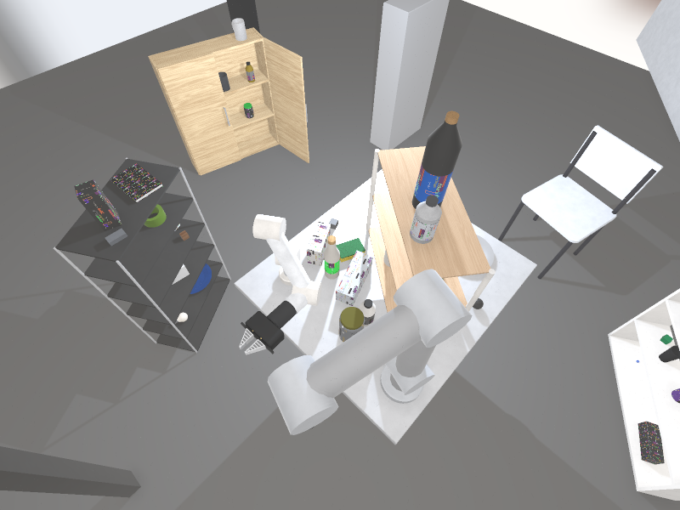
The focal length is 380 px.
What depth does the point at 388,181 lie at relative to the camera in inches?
47.21

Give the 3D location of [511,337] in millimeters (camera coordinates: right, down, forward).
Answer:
(1082, 523, 2370)

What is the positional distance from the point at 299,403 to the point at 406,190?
722 mm

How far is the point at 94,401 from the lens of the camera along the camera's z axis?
83.70 inches

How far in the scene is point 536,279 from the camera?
2.615m

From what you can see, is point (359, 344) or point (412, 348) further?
point (412, 348)

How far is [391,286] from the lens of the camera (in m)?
1.473

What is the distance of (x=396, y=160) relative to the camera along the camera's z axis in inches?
49.42

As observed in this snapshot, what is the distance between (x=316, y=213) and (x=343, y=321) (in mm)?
1781

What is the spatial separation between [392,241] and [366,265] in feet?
0.560

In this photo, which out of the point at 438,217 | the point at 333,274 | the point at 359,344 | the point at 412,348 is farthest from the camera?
the point at 333,274

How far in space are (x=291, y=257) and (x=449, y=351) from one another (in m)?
0.670

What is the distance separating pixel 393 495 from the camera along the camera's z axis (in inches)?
74.44

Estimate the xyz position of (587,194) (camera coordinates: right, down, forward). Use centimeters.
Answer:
(161.4, -39.6, 244.5)

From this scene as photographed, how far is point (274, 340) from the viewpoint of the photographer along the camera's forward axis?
103.2 centimetres

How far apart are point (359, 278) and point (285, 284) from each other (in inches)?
11.59

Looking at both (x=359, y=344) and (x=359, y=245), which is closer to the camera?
(x=359, y=344)

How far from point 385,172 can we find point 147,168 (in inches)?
45.89

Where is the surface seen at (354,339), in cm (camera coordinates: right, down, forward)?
(2.9, 17.3, 76.7)

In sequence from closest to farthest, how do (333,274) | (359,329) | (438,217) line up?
(438,217), (359,329), (333,274)

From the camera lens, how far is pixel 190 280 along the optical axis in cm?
210.0

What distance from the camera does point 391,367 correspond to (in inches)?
44.46

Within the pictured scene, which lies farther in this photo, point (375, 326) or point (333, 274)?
point (333, 274)
